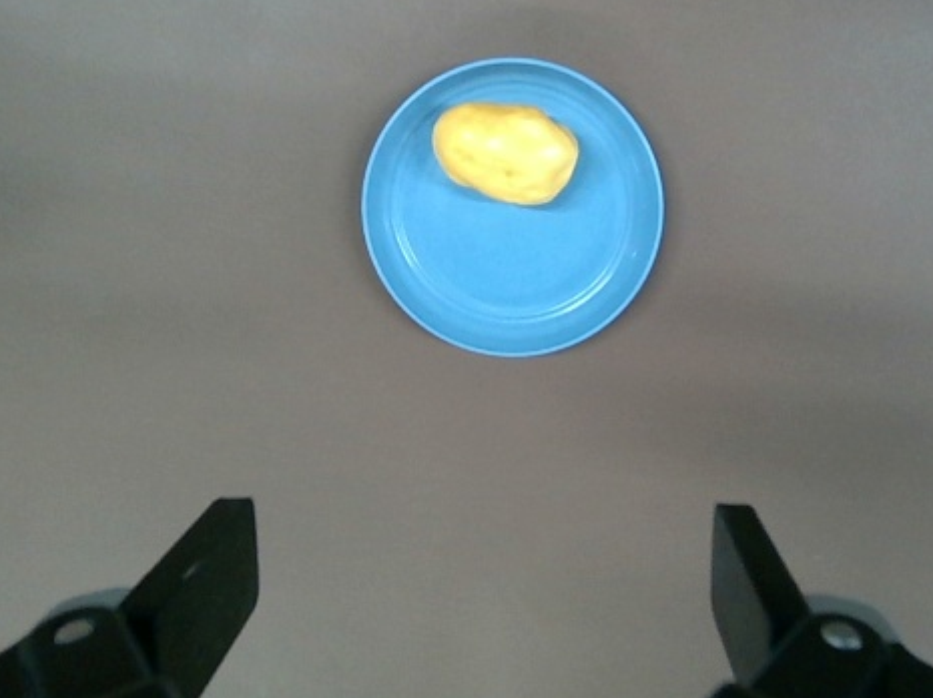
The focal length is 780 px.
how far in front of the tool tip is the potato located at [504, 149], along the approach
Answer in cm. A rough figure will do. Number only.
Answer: 32
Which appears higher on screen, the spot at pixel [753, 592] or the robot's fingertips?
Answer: the robot's fingertips
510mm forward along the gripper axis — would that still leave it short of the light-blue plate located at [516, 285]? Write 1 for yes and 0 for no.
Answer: 0
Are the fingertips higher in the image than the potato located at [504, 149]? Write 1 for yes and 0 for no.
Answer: 0
